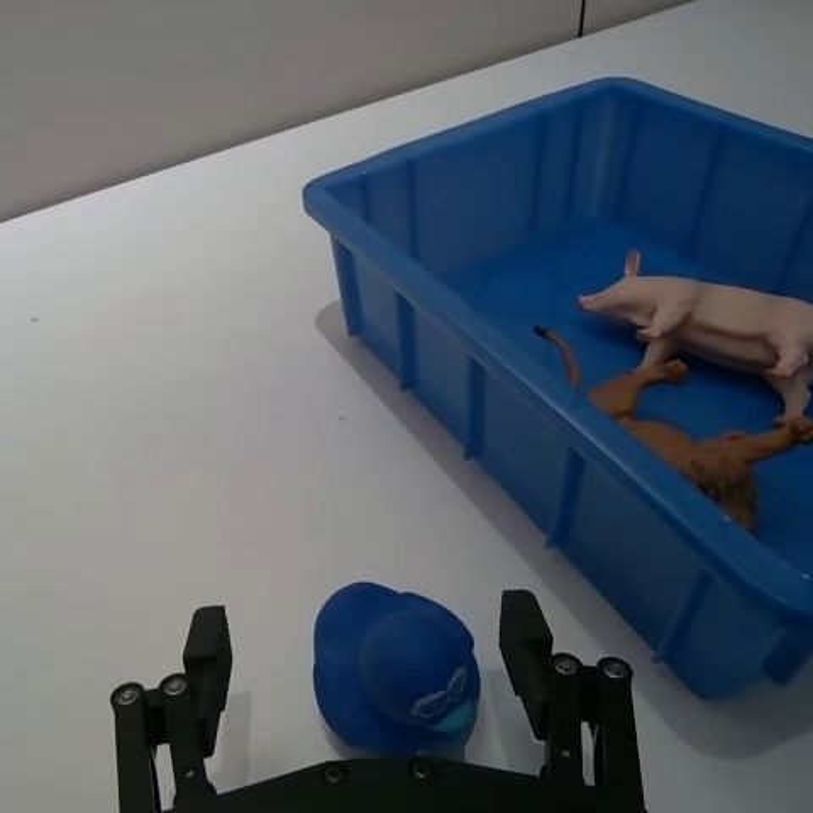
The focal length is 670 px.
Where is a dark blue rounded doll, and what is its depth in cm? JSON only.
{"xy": [397, 664], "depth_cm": 15.9}
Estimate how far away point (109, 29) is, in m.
0.42
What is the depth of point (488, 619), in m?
0.21
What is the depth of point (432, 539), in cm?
22.9
